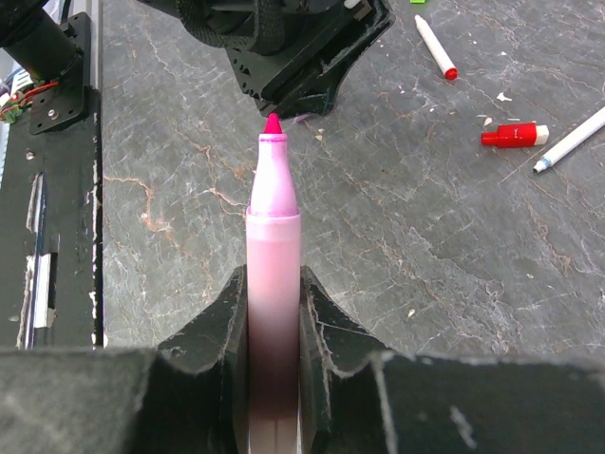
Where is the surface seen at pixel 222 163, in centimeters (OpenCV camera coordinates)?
(-7.1, -5.6, 35.9)

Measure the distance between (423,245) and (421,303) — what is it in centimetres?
4.0

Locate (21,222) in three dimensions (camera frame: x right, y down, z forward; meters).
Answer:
(-0.274, -0.004, 0.383)

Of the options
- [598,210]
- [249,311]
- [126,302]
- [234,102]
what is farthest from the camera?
[234,102]

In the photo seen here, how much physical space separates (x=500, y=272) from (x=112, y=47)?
1.591ft

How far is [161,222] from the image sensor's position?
0.345 meters

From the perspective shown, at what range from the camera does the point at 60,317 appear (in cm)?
32.6

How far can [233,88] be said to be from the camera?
0.399 meters

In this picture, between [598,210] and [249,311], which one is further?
[598,210]

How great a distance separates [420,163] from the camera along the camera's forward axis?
1.022ft

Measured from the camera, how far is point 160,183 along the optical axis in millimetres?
366

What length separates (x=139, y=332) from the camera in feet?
0.994

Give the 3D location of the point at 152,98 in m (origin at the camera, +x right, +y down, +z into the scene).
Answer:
(-0.158, -0.136, 0.423)

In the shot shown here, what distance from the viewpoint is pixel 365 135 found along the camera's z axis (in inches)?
13.21

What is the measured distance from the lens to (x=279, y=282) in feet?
0.341

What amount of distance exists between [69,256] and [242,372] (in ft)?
1.079

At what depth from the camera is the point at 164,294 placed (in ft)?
1.027

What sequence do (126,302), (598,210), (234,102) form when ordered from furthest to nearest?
(234,102)
(126,302)
(598,210)

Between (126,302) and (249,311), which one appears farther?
(126,302)

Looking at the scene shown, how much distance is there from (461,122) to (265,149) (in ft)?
0.848

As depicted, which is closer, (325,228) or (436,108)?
(325,228)

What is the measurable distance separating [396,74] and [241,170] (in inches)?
6.15

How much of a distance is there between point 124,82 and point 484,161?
38.0 cm
